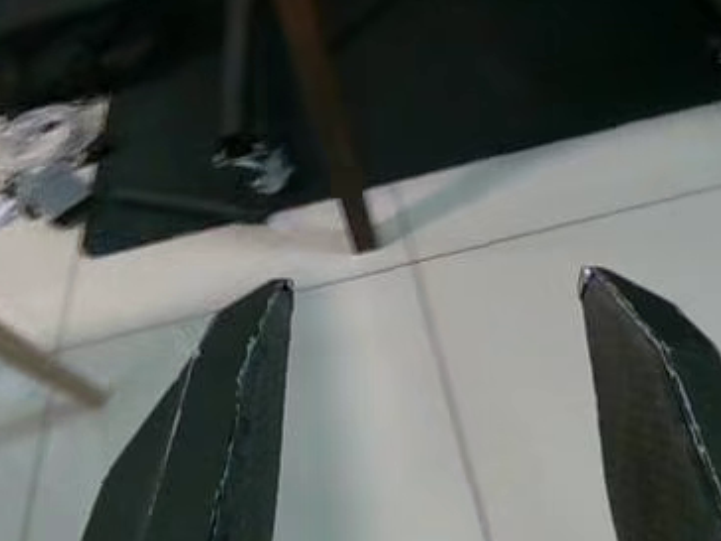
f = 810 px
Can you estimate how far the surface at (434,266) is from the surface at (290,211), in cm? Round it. About 27 cm.
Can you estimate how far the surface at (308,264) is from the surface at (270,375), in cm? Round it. About 111 cm.
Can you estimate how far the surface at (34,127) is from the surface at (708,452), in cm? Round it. About 164 cm.
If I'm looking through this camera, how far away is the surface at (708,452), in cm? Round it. About 8 cm.
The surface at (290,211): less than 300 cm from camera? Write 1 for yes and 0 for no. 1
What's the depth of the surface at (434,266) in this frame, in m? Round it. About 1.14 m.
